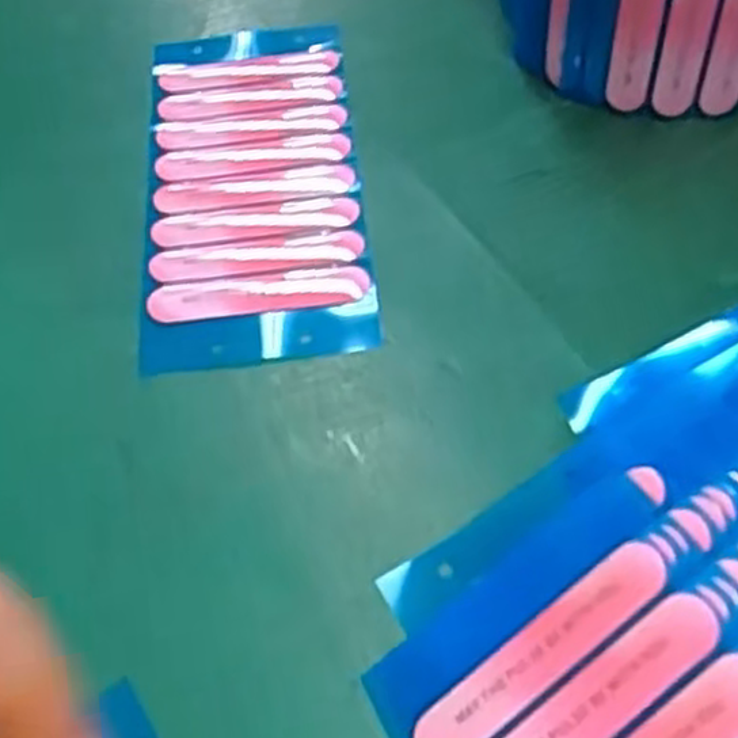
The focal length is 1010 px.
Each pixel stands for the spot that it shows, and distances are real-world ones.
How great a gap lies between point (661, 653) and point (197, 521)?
0.09 m

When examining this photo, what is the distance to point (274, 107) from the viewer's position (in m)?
0.27

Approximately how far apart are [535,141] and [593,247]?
0.04m

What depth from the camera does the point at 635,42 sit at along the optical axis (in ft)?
0.80

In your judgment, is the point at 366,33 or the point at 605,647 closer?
the point at 605,647

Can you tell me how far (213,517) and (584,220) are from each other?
0.375 ft

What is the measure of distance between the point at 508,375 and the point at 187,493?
0.237 feet

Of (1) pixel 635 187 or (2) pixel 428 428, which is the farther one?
(1) pixel 635 187

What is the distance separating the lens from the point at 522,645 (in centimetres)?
17.6

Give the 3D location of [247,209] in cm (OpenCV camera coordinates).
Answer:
(-3.1, -4.0, 25.2)

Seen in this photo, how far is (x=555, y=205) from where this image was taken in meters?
0.25

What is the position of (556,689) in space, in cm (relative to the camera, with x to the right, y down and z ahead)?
(3.0, 5.1, 17.0)

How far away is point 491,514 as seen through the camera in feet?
0.65

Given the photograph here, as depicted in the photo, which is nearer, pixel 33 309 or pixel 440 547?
pixel 440 547

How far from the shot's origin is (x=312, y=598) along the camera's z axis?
19.5cm

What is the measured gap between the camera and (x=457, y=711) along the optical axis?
176 mm

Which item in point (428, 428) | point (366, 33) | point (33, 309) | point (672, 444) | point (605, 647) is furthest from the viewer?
point (366, 33)

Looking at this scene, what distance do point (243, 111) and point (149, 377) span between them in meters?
0.09

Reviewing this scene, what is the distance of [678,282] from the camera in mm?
232

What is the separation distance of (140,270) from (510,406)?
9.4 centimetres

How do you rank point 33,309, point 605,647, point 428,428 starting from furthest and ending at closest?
point 33,309 → point 428,428 → point 605,647

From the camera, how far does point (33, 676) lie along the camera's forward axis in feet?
0.41

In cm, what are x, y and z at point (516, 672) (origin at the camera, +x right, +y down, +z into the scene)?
(2.4, 5.0, 17.5)
